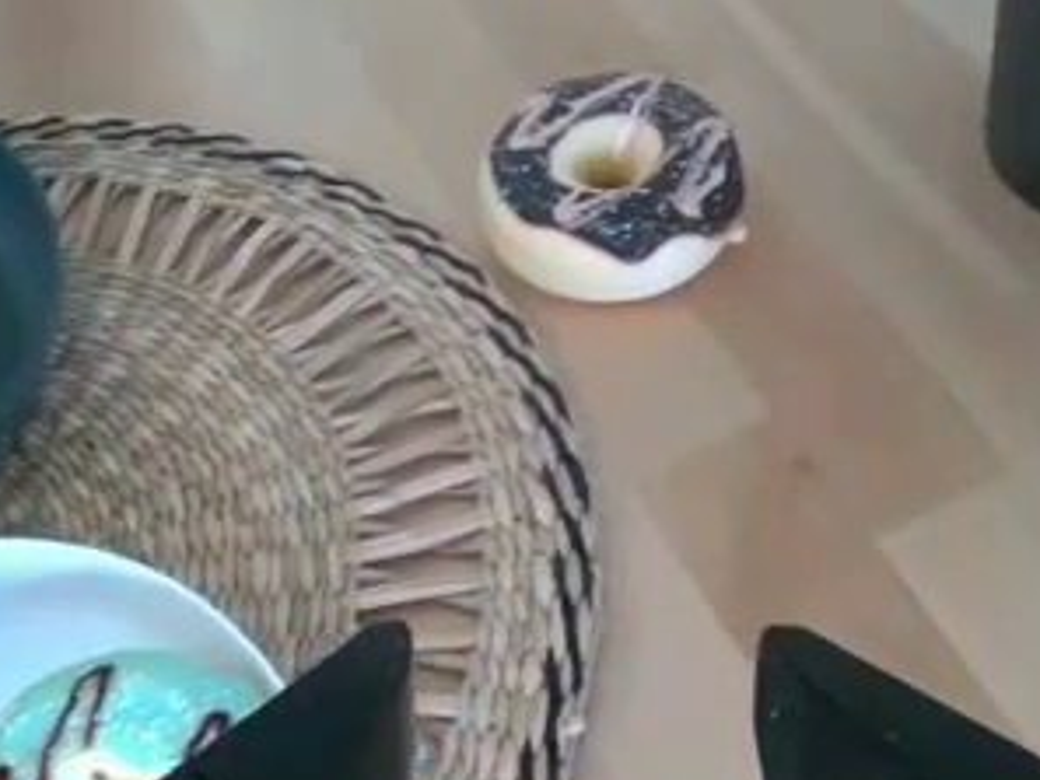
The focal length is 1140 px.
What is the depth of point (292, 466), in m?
0.322
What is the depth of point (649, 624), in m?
0.292
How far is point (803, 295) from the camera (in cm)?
34.4
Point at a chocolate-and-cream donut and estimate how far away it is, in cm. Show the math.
Pixel: (611, 169)
Opposite edges: (484, 187), (744, 187)
Apparent size = 744 − 484 = 260 px
True size ≈ 7.7 cm
Depth = focal length × true size / apparent size = 1140 × 7.7 / 260 = 33.8 cm
